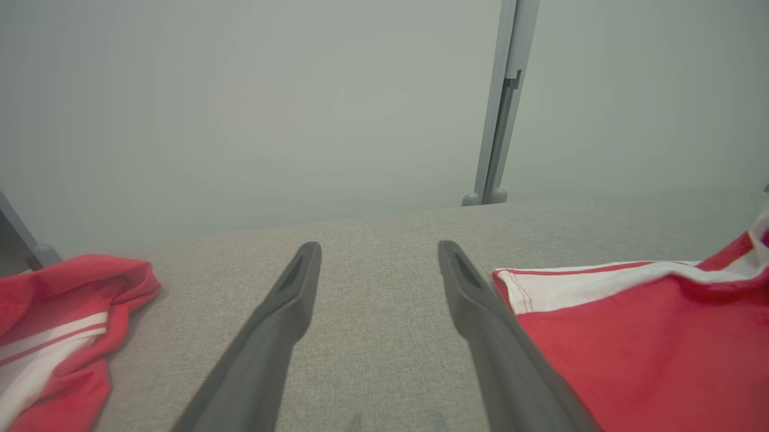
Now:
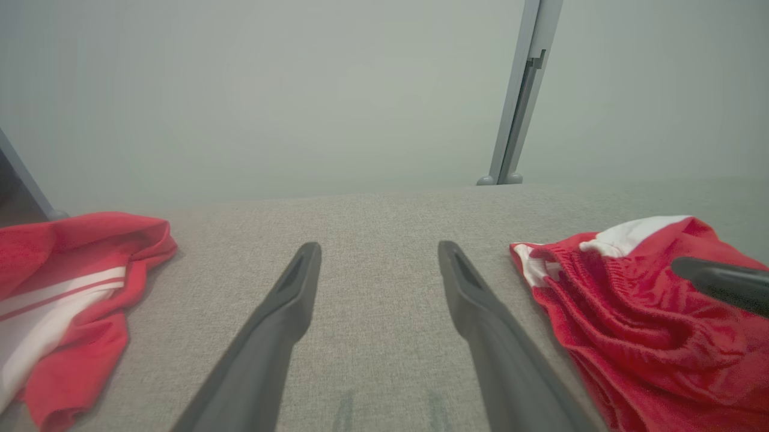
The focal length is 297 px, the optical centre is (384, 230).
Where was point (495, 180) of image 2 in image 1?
[480, 196]
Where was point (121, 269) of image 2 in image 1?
[103, 314]
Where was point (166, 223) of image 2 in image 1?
[148, 264]
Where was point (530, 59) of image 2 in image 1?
[507, 77]
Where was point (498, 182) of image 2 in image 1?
[483, 198]
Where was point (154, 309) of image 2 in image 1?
[137, 354]
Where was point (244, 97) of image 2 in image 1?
[229, 126]
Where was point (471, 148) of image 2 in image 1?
[455, 166]
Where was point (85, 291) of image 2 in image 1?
[66, 340]
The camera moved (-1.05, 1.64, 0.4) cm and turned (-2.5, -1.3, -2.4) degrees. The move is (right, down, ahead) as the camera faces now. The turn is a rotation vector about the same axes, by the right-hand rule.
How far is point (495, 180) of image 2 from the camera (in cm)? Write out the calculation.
Same point in image 1: (480, 196)
Lens distortion: small
Corrected for the turn = (480, 196) rotated by (2.5, 1.3, 2.4) degrees = (490, 187)
Shift in y = 187 − 180 = 7 px, too small to triangulate
Depth ≈ 72.0 cm
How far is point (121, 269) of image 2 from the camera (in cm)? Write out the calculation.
Same point in image 1: (103, 314)
Lens distortion: too large to triangulate
Depth ≈ 22.1 cm
